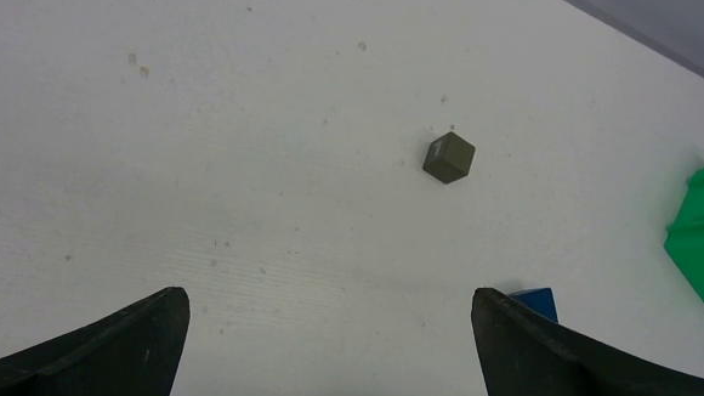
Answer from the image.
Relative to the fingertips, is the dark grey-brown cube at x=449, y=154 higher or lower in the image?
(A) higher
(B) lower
A
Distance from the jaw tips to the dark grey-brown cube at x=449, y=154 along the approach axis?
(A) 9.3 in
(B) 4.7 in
A
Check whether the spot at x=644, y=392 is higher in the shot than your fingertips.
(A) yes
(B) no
B
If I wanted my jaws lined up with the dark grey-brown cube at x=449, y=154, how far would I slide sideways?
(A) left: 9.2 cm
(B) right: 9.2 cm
B
